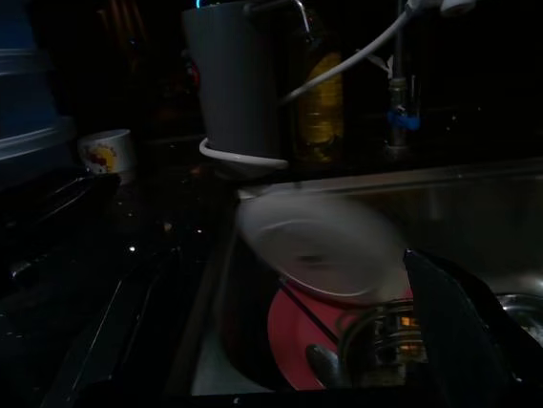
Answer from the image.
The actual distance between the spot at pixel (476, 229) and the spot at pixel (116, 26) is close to 657 millimeters.
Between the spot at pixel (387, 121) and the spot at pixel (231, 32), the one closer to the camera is the spot at pixel (231, 32).
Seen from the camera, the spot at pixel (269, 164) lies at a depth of 557 millimeters.
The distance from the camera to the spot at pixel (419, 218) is 588 millimeters.
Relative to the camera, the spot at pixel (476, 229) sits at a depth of 587 millimeters.
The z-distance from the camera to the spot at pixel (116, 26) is 635 millimeters.
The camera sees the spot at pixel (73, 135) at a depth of 588 millimeters.
